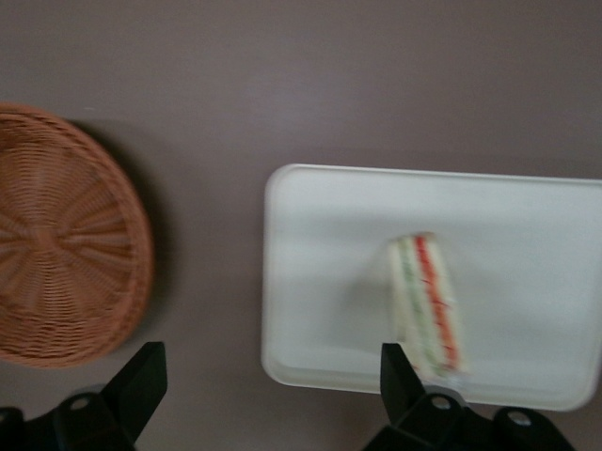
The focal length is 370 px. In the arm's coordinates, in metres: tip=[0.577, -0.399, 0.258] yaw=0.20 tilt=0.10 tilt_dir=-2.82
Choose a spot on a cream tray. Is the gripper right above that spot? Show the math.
Cream tray: at (320, 263)
Where the gripper would land: (313, 237)
Gap right in the image ≈ 0.008 m
Gap up in the image ≈ -0.030 m
Image right, in the arm's axes = (cos(yaw), sin(yaw)) = (cos(0.20), sin(0.20)) = (0.980, 0.199)
Image up, in the arm's axes = (-sin(yaw), cos(yaw)) = (-0.199, 0.980)
Move = gap right × image right + gap up × image up = 0.008 × (0.980, 0.199) + (-0.030) × (-0.199, 0.980) = (0.014, -0.028) m
Target = tip + move = (0.577, -0.399) + (0.014, -0.028) = (0.591, -0.427) m
Distance to move = √(0.014² + (-0.028)²) = 0.031 m
Lined up (within 0.02 m)? 0.031 ≥ 0.02, so no
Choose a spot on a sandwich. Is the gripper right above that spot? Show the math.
Sandwich: at (428, 301)
Where the gripper would land: (313, 237)
Gap right in the image ≈ 0.121 m
Gap up in the image ≈ -0.057 m
Image right, in the arm's axes = (cos(yaw), sin(yaw)) = (cos(0.20), sin(0.20)) = (0.980, 0.199)
Image up, in the arm's axes = (-sin(yaw), cos(yaw)) = (-0.199, 0.980)
Move = gap right × image right + gap up × image up = 0.121 × (0.980, 0.199) + (-0.057) × (-0.199, 0.980) = (0.130, -0.032) m
Target = tip + move = (0.577, -0.399) + (0.130, -0.032) = (0.707, -0.431) m
Distance to move = √(0.130² + (-0.032)²) = 0.134 m
Lined up (within 0.02 m)? 0.134 ≥ 0.02, so no
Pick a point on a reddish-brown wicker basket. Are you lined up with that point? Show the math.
Reddish-brown wicker basket: at (56, 244)
Where the gripper would land: (313, 237)
Gap right in the image ≈ -0.303 m
Gap up in the image ≈ -0.009 m
Image right, in the arm's axes = (cos(yaw), sin(yaw)) = (cos(0.20), sin(0.20)) = (0.980, 0.199)
Image up, in the arm's axes = (-sin(yaw), cos(yaw)) = (-0.199, 0.980)
Move = gap right × image right + gap up × image up = -0.303 × (0.980, 0.199) + (-0.009) × (-0.199, 0.980) = (-0.295, -0.069) m
Target = tip + move = (0.577, -0.399) + (-0.295, -0.069) = (0.282, -0.468) m
Distance to move = √((-0.295)² + (-0.069)²) = 0.303 m
Lined up (within 0.02 m)? 0.303 ≥ 0.02, so no
